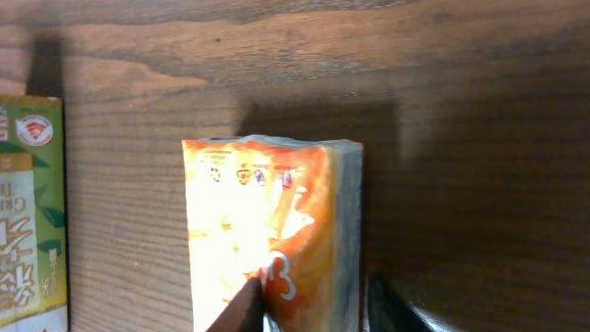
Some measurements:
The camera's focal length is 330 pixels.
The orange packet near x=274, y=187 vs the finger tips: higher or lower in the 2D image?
Higher.

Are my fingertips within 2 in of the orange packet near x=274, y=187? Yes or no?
Yes.

